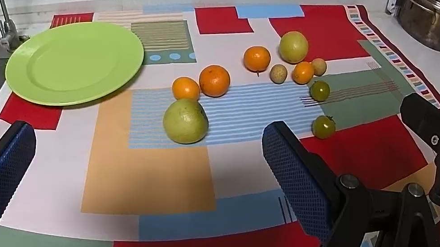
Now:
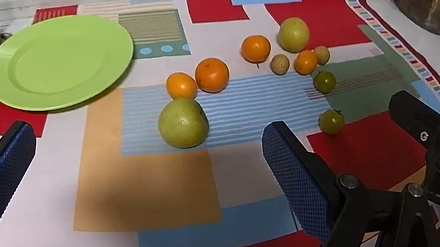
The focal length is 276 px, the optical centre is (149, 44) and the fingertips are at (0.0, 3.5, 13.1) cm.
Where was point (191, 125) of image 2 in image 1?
[192, 122]
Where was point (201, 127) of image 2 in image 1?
[201, 124]
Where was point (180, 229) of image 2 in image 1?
[178, 215]
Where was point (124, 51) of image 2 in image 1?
[135, 56]
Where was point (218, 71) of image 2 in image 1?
[220, 77]
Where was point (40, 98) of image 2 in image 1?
[56, 95]
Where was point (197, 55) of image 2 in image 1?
[201, 62]
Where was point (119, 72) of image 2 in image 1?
[130, 75]
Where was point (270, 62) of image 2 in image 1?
[269, 71]
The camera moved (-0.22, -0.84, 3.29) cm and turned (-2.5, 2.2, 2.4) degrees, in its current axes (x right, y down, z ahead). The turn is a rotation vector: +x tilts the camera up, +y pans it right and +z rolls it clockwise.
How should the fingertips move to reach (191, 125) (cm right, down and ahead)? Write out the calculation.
Match in image 1: (192, 122)
Lens distortion: small
With the camera's turn undone = (192, 122) rotated by (2.5, -2.2, -2.4) degrees = (184, 107)
Shift in y = 107 − 125 = -18 px
Pixels from centre = 107 − 44 = 63 px
Depth = (focal length × move down − pixels from centre × move ahead) ÷ shift = (276 × (-0.84) − 63 × 3.29) ÷ (-18) = (-231.84 − 207.27) ÷ (-18) = -439.11 ÷ (-18) = 24.4 cm
Right of the camera ≈ 3.9 cm
Down from the camera ≈ 7.5 cm
From the fingertips = (right, down, depth) − fingertips = (3.9, 7.5, 24.4) − (0.0, 3.5, 13.1) = (3.9, 4.0, 11.3) cm
If I closed now, would that point be between the fingertips? no
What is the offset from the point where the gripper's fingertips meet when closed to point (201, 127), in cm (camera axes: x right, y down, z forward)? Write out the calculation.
Match in image 1: (201, 124)
Lens distortion: small
With the camera's turn undone = (201, 124) rotated by (2.5, -2.2, -2.4) degrees = (193, 109)
Shift in y = 109 − 127 = -18 px
Pixels from centre = 109 − 44 = 65 px
Depth = (focal length × move down − pixels from centre × move ahead) ÷ shift = (276 × (-0.84) − 65 × 3.29) ÷ (-18) = (-231.84 − 213.85) ÷ (-18) = -445.69 ÷ (-18) = 24.8 cm
Right of the camera ≈ 4.9 cm
Down from the camera ≈ 7.8 cm
From the fingertips = (right, down, depth) − fingertips = (4.9, 7.8, 24.8) − (0.0, 3.5, 13.1) = (4.9, 4.3, 11.7) cm
If I closed now, would that point be between the fingertips? no
